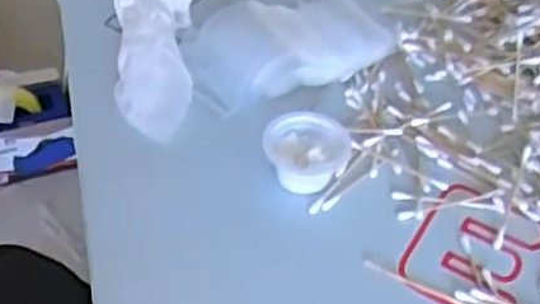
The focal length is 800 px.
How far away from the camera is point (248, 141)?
522mm

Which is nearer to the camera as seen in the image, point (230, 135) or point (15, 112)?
point (230, 135)

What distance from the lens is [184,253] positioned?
47.9 cm

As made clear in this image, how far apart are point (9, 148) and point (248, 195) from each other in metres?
0.623

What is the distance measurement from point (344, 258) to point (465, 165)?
108 mm

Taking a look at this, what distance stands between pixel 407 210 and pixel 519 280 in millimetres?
76

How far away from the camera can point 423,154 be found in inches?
20.81

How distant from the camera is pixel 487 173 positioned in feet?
1.689

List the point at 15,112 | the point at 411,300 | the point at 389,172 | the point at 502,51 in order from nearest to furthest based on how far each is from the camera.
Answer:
the point at 411,300, the point at 389,172, the point at 502,51, the point at 15,112

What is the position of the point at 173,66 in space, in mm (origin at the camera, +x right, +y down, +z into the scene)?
(-67, -59, 550)

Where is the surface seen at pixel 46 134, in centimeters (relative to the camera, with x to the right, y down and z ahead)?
(-29.3, -2.3, 103.4)

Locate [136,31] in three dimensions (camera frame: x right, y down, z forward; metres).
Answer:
(-0.095, -0.086, 0.560)

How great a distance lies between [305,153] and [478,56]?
17.7cm

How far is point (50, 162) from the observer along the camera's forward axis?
1.078 m

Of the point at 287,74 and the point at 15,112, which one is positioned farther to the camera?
the point at 15,112

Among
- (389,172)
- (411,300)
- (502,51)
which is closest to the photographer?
(411,300)

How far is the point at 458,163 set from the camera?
522 mm

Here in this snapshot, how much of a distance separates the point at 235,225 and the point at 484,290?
150mm

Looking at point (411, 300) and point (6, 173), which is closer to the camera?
point (411, 300)

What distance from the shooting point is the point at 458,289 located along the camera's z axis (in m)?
0.463

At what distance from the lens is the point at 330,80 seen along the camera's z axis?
1.841 feet

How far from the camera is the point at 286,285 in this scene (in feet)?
1.519
